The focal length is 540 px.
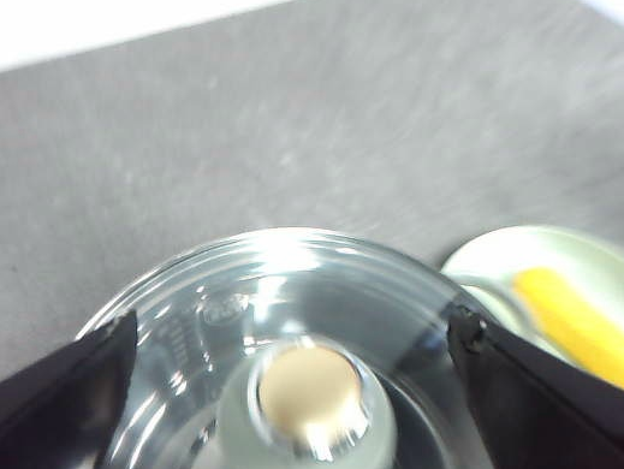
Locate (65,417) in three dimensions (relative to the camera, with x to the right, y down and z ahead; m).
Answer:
(-0.044, 0.033, 0.098)

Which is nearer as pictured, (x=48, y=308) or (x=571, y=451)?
(x=571, y=451)

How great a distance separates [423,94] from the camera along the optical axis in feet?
2.109

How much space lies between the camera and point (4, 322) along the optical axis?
1.391 feet

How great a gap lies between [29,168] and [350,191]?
31.6cm

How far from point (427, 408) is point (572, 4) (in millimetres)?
713

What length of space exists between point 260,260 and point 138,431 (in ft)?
0.366

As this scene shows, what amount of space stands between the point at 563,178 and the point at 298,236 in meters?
0.366

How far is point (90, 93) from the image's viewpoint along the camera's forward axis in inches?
23.86

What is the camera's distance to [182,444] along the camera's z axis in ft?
1.021

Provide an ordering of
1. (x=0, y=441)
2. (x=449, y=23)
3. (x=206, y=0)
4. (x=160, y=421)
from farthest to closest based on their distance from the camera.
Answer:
(x=449, y=23) → (x=206, y=0) → (x=160, y=421) → (x=0, y=441)

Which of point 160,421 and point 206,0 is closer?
point 160,421

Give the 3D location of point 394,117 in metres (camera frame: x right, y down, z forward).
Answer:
(0.093, -0.132, 0.614)

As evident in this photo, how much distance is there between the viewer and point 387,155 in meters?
0.574

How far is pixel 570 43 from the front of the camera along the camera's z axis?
2.396 feet

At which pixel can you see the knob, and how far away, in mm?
(308, 414), 199 mm

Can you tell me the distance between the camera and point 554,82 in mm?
674

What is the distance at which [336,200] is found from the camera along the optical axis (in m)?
0.529
